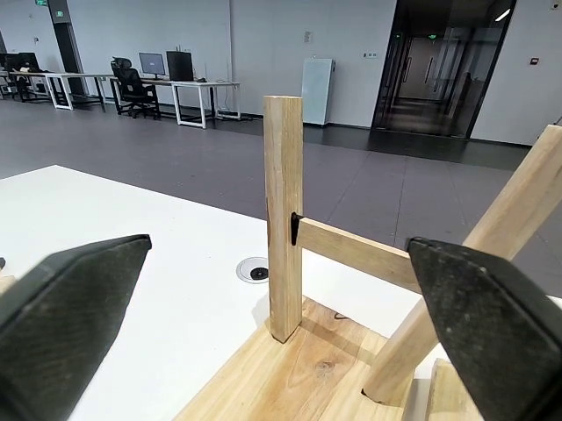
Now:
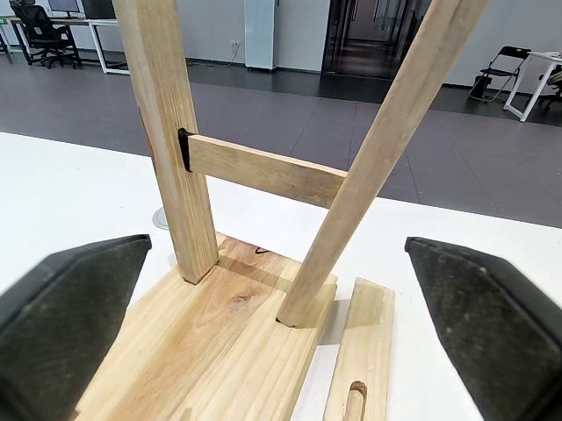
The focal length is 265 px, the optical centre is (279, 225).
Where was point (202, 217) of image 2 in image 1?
[296, 282]
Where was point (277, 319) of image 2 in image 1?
[362, 392]
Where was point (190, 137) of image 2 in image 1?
[301, 220]
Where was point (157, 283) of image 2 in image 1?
[250, 338]
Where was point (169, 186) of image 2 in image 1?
[279, 257]
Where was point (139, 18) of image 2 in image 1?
[282, 138]
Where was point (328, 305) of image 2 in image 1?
[411, 384]
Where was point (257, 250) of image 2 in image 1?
[336, 315]
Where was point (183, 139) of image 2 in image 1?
[295, 221]
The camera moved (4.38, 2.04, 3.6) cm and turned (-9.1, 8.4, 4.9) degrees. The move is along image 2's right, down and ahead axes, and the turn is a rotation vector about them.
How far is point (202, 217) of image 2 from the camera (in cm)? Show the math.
Same point in image 1: (296, 282)
Lens distortion: small
Corrected for the turn = (296, 282) rotated by (9.1, -8.4, -4.9) degrees = (260, 239)
Disparity in x = 260 − 202 = 58 px
Pixels from centre = 260 − 279 = -19 px
Depth = (focal length × move right − pixels from centre × move ahead) ÷ disparity = (265 × 4.38 − (-19) × 3.6) ÷ 58 = (1160.7 − (-68.4)) ÷ 58 = 1229.1 ÷ 58 = 21.2 cm
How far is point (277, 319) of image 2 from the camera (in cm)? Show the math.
Same point in image 1: (362, 392)
Lens distortion: small
Corrected for the turn = (362, 392) rotated by (9.1, -8.4, -4.9) degrees = (327, 328)
Disparity in x = 327 − 277 = 50 px
Pixels from centre = 327 − 279 = 48 px
Depth = (focal length × move right − pixels from centre × move ahead) ÷ disparity = (265 × 4.38 − 48 × 3.6) ÷ 50 = (1160.7 − 172.8) ÷ 50 = 987.9 ÷ 50 = 19.8 cm
